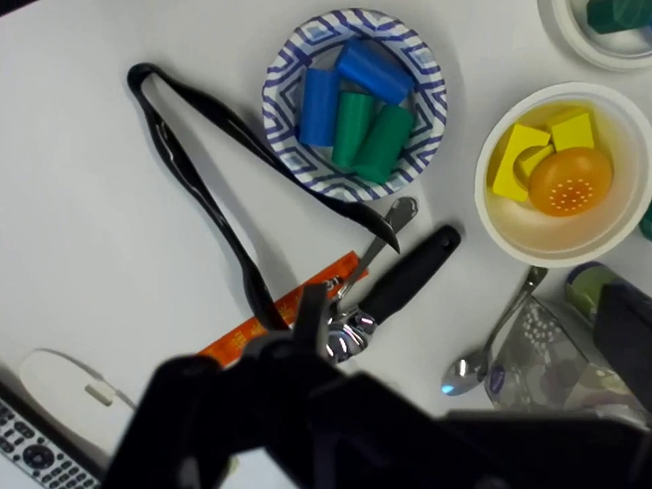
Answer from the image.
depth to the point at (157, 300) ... 49.7 cm.
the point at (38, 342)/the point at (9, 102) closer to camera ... The point at (9, 102).
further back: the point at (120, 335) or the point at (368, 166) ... The point at (120, 335).
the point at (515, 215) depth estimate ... 44.8 cm.
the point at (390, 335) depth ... 51.1 cm.
